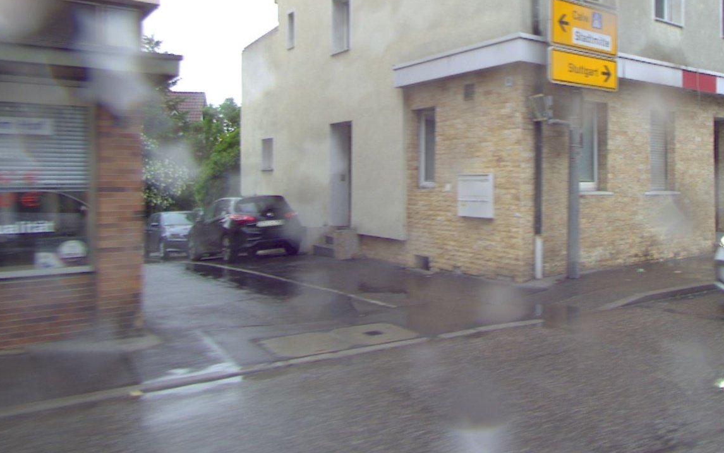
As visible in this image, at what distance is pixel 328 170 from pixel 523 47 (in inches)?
261

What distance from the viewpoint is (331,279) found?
13471mm

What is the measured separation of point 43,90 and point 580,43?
691cm

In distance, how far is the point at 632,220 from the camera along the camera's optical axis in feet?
35.3

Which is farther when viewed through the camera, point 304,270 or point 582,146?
point 304,270

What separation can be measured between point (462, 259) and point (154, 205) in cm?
543

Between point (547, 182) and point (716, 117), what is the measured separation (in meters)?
6.06

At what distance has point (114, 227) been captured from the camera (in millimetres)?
6365

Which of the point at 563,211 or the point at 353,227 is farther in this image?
the point at 353,227

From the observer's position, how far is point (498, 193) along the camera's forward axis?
956 centimetres

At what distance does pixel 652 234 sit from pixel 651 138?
1777mm

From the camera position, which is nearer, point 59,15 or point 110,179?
point 110,179

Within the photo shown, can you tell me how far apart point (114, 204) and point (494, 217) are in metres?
5.59

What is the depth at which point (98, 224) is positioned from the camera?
249 inches

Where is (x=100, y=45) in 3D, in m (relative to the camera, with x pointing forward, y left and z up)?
(5.86, 2.34, 1.58)

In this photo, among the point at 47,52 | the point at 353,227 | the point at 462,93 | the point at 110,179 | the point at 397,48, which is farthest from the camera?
the point at 353,227

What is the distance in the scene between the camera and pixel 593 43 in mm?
8994

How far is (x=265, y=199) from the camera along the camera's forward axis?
14.7 meters

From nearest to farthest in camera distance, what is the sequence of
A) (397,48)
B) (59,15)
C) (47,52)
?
(47,52), (59,15), (397,48)

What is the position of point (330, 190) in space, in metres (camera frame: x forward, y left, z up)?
(14.55, 0.68, 0.81)

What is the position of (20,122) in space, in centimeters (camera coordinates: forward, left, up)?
(609, 311, 94)

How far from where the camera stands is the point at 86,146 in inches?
250

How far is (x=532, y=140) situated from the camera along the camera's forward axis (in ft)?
30.5
